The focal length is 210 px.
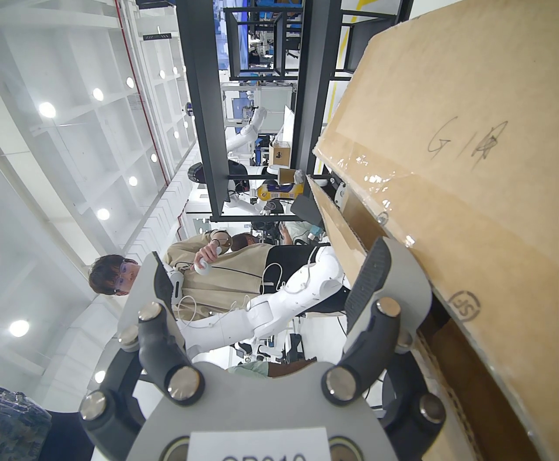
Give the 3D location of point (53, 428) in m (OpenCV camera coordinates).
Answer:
(-0.375, 0.329, 0.343)

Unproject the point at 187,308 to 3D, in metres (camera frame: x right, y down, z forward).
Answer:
(-0.319, 0.284, 0.848)

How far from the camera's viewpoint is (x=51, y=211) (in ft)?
9.240

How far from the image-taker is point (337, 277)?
0.415 metres

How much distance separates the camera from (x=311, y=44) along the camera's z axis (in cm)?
64.2

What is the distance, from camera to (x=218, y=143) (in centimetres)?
73.6

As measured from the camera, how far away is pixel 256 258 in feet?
2.996

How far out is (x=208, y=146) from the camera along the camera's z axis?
611 mm

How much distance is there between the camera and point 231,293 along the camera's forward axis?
2.787 ft

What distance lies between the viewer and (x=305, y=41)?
69.0 cm

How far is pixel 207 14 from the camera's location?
1.932 feet
